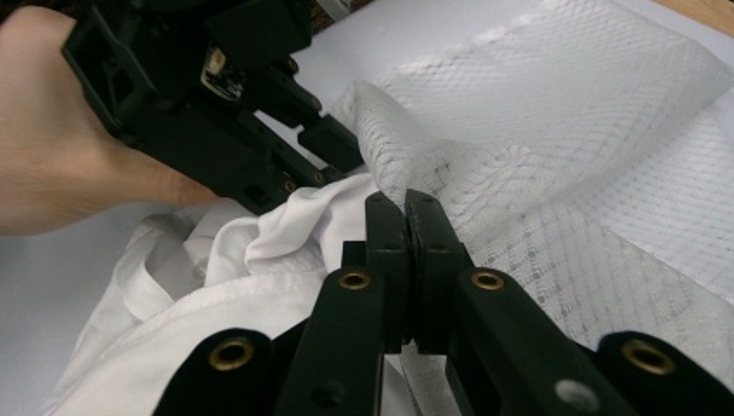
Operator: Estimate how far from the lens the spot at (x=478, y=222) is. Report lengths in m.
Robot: The spot at (x=478, y=222) sits about 0.153 metres away.
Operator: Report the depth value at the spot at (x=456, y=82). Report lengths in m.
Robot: I'd say 0.257 metres.
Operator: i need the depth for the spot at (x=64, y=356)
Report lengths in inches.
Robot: It's about 7.9 inches away.
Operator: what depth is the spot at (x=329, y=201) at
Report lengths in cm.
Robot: Estimated at 14.9 centimetres.
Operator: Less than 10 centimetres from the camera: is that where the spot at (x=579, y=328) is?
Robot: no
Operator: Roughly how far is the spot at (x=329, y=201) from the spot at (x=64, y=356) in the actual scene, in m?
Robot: Estimated: 0.176 metres.
